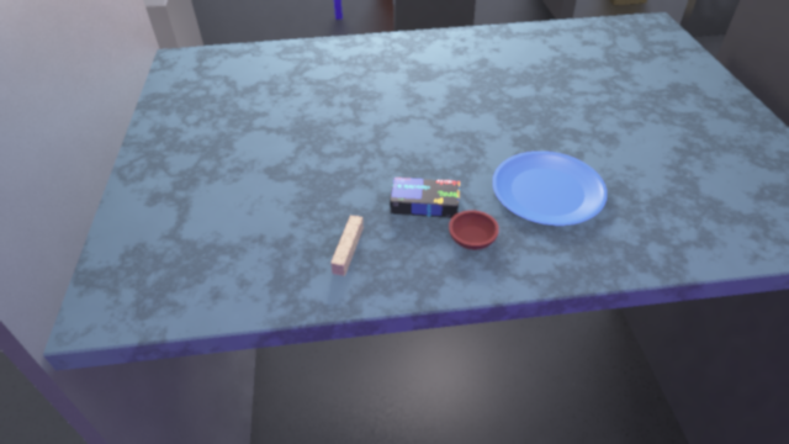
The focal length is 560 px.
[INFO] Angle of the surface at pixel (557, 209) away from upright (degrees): 89
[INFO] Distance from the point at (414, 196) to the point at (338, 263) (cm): 12.7
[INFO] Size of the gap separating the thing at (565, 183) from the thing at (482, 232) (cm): 3.0
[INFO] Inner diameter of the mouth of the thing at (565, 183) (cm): 12.6
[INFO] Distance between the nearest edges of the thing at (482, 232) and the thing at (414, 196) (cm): 0.7
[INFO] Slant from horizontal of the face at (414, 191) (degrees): 0
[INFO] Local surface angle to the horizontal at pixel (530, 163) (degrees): 20
